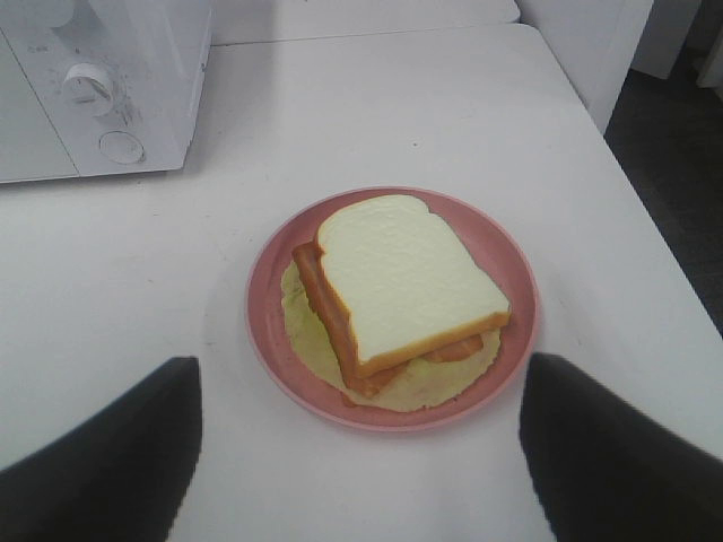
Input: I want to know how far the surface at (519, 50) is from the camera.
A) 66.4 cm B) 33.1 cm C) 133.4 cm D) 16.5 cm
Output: A
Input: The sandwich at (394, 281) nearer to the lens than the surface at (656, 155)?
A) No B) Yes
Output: B
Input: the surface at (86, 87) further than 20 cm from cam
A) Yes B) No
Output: A
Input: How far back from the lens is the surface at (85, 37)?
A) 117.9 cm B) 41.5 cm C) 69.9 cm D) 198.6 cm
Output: B
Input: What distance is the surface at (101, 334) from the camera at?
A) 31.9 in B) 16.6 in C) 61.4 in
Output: B
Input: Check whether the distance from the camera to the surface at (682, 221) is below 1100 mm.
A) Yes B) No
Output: B
